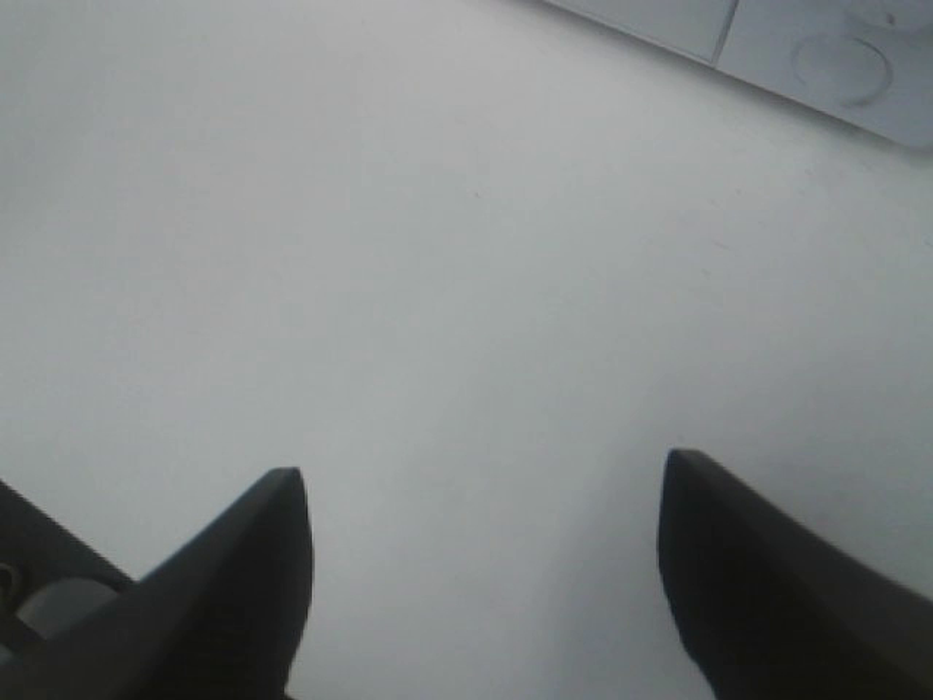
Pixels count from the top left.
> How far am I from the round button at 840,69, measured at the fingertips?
23.5 cm
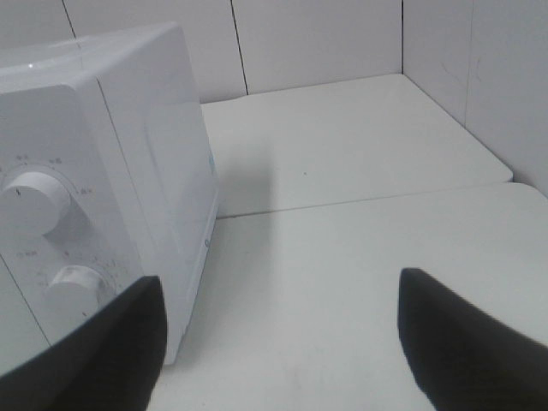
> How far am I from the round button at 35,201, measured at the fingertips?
20.3 cm
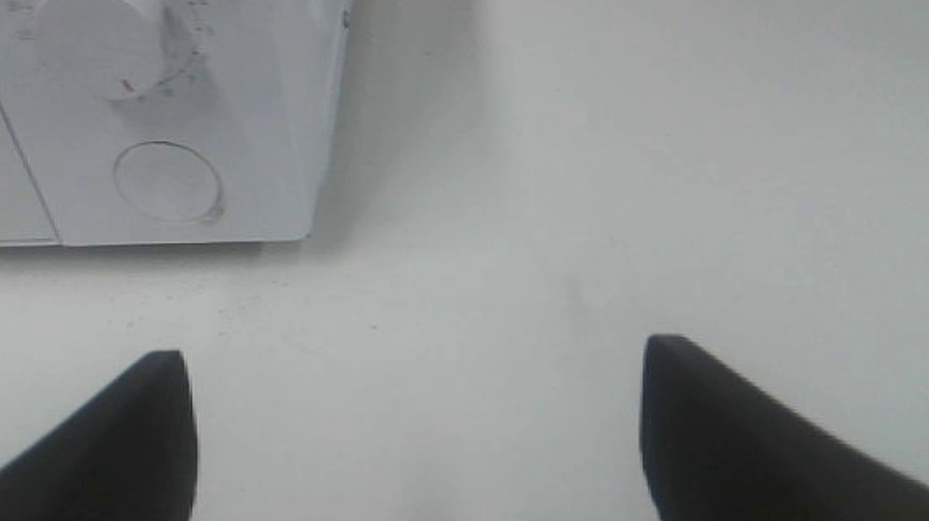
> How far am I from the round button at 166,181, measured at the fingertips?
17.8 cm
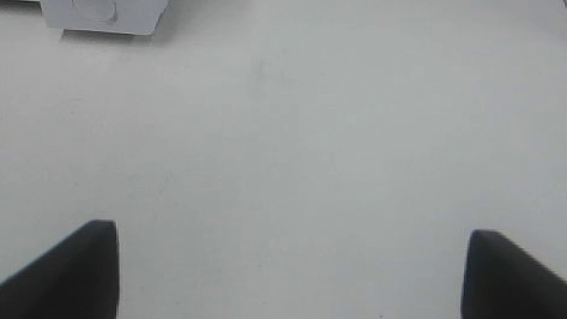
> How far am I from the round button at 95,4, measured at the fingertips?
42.5 cm
